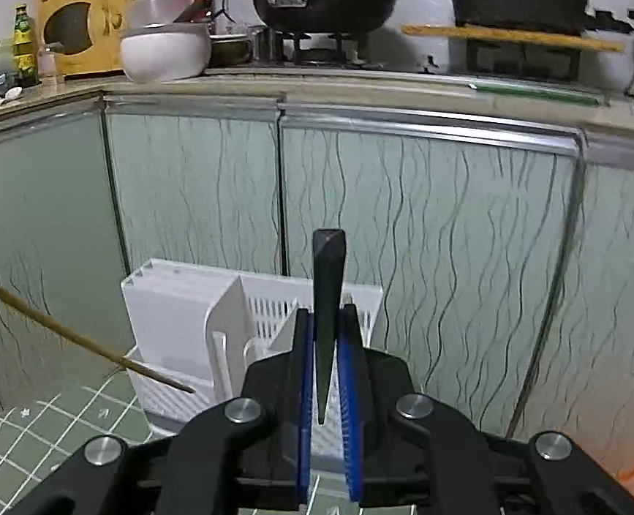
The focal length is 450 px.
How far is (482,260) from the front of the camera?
623 millimetres

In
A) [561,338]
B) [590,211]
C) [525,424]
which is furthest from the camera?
[525,424]

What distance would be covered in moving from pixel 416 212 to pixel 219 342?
37.5cm

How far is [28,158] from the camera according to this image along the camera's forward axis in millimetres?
730

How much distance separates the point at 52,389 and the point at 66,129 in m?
0.588

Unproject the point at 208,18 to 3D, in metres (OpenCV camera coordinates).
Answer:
(-0.219, -0.468, 0.783)

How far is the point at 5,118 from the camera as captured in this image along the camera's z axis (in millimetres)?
659

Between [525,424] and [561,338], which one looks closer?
[561,338]

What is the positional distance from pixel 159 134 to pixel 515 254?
2.199ft

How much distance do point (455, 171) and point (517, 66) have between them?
35.5 cm

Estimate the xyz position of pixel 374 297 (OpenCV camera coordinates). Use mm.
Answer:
(51, 36, 400)

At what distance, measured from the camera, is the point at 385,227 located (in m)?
0.677

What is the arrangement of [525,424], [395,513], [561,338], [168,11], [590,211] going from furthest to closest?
[168,11]
[525,424]
[561,338]
[590,211]
[395,513]

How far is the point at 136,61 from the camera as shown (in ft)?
2.489

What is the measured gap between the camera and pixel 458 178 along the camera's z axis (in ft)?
1.939

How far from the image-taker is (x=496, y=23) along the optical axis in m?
0.664

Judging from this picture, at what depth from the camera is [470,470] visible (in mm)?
66

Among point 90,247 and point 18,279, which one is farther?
point 90,247

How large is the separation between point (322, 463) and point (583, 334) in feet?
1.414

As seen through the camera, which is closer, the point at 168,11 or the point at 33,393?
the point at 168,11

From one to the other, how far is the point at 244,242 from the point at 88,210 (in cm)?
38.8

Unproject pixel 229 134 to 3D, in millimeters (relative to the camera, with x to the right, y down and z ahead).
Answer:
(-150, -208, 736)

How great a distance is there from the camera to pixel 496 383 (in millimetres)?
697
